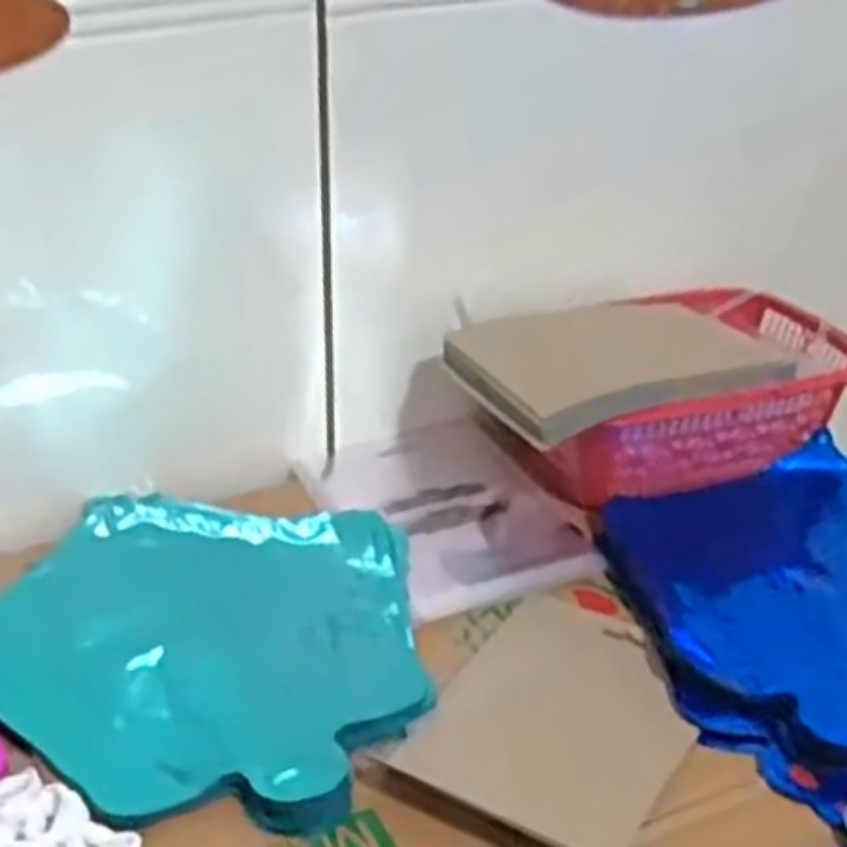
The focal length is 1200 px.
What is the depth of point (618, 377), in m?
0.698
